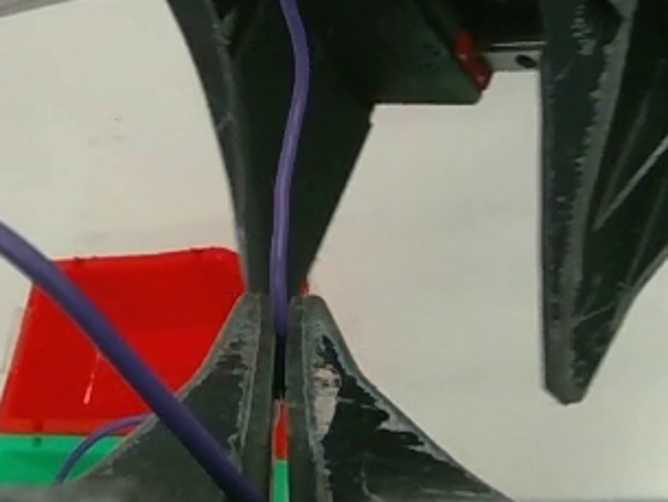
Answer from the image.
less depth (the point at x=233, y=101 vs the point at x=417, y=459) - The point at x=417, y=459
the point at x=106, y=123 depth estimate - 79 cm
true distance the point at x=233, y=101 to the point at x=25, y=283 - 54 cm
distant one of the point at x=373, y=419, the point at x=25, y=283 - The point at x=25, y=283
